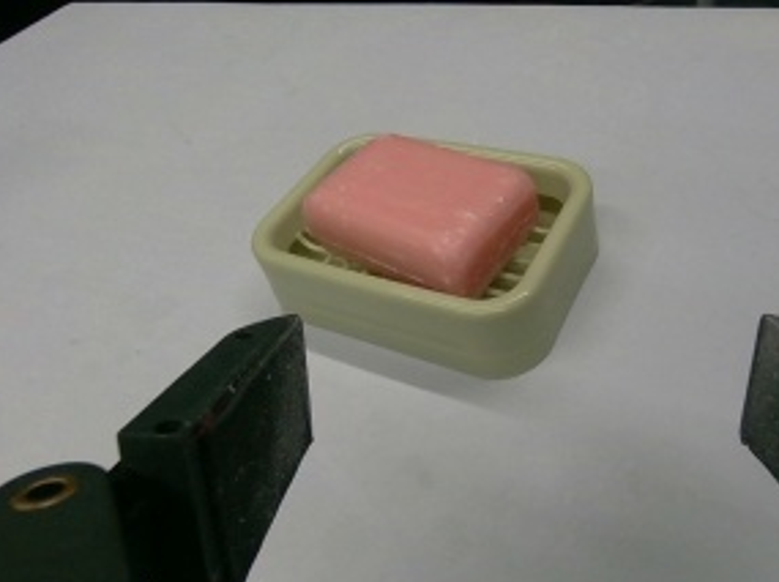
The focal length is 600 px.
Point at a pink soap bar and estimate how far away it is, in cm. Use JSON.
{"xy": [425, 211], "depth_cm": 20.4}
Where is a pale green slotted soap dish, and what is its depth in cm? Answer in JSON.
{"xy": [487, 334], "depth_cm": 19.3}
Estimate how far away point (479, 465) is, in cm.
19.0
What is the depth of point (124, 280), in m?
0.281
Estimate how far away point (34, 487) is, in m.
0.062
